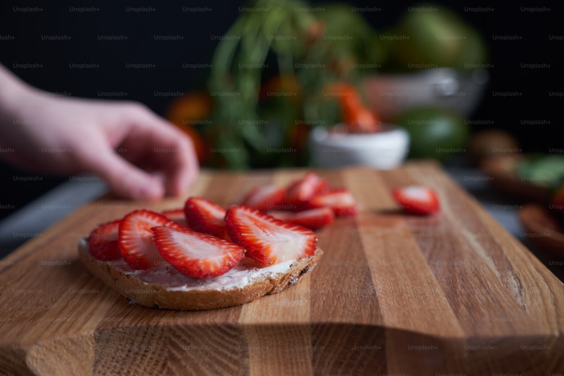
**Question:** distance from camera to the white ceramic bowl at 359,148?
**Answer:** Approx. 77.2 cm

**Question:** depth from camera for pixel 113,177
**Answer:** Approx. 64.5 cm

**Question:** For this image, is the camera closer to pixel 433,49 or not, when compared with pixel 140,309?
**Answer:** No

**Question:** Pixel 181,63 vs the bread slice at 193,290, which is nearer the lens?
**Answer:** The bread slice at 193,290

